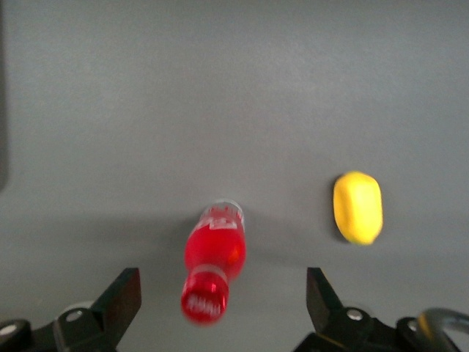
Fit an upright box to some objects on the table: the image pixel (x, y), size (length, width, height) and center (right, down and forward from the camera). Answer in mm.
1. red bottle: [215, 255], [44, 38, 194], [-14, 54, 251] mm
2. yellow object: [357, 210], [80, 46, 41], [140, 35, 325] mm

